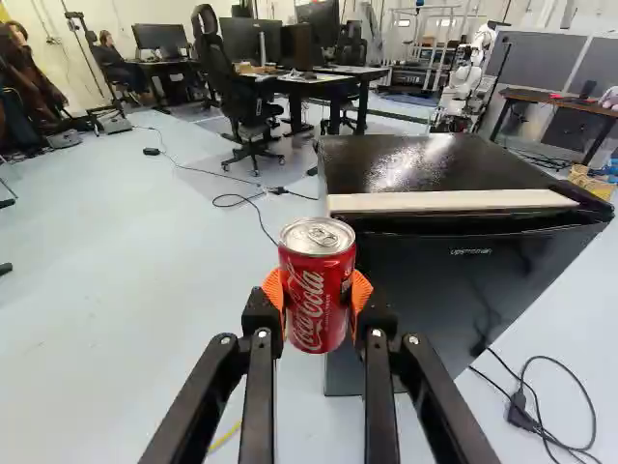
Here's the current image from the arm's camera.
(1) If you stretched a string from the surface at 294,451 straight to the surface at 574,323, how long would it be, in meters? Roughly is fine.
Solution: 1.40 m.
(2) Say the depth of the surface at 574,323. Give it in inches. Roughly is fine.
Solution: 43 in.
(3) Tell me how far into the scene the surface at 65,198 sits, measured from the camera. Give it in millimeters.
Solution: 1918 mm.
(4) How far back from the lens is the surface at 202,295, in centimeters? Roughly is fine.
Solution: 119 cm.
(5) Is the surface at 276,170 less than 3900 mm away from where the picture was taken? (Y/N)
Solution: Y.
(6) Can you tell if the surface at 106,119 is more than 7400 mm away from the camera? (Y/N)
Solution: N.
